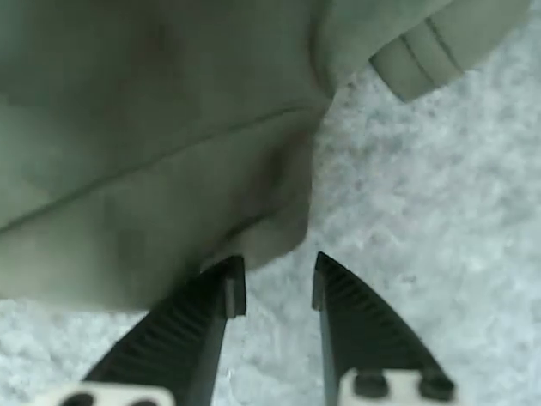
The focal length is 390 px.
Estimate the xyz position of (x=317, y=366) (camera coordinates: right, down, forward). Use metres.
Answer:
(0.020, 0.071, 0.169)

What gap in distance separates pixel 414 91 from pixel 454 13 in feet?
0.077

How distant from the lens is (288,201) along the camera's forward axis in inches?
5.29

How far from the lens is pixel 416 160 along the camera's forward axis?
0.134 meters

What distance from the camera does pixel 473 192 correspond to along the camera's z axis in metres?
0.139

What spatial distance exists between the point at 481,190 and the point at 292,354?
0.100m

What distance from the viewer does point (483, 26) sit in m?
0.113

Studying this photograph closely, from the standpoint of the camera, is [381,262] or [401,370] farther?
[381,262]

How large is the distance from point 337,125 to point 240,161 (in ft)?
0.113

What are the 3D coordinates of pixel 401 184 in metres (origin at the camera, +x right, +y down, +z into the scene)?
(0.046, -0.007, 0.137)

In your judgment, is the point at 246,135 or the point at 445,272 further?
the point at 445,272

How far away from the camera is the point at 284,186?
132 millimetres

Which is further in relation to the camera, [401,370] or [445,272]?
[445,272]

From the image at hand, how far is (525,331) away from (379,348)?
11.5 cm

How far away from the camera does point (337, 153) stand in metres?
0.133

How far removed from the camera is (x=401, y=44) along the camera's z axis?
0.116 metres

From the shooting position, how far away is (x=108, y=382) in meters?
0.078
